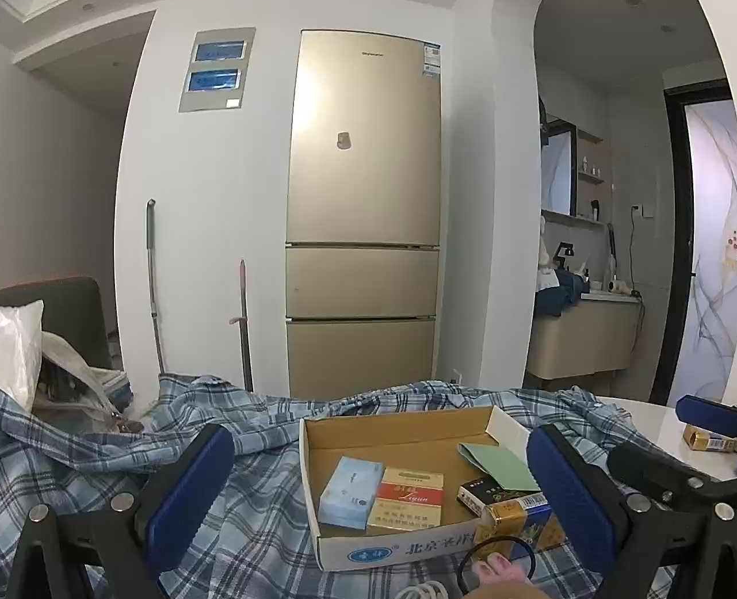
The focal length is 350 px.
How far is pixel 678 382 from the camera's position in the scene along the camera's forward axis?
4.605 ft

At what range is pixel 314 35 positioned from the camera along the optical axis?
39.59 inches

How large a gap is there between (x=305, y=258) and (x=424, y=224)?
41.8 centimetres

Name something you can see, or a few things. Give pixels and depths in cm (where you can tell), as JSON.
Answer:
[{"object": "black pack", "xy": [477, 496], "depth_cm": 26.2}, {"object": "light blue pack", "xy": [350, 491], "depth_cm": 26.5}, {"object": "plaid shirt", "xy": [37, 482]}, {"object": "gold refrigerator", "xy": [365, 212], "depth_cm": 114.6}]

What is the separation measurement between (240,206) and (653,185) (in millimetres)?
2333

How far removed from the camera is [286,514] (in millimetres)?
256

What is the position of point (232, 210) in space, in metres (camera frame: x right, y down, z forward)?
(-0.634, -0.421, 1.528)

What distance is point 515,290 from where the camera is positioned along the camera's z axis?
54.40 inches

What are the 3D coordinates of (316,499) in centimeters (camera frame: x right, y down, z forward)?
(-4.8, 17.9, 28.1)

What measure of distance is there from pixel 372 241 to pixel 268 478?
37.06 inches

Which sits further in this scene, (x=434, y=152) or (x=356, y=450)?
(x=434, y=152)

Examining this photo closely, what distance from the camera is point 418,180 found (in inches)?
45.74

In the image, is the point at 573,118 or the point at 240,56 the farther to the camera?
the point at 573,118

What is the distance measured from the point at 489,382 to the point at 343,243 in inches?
33.69

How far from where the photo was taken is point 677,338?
1428 mm

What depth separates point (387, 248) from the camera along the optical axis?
117.8 cm

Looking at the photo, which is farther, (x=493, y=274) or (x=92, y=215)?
(x=92, y=215)

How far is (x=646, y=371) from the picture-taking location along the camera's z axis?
1625 millimetres
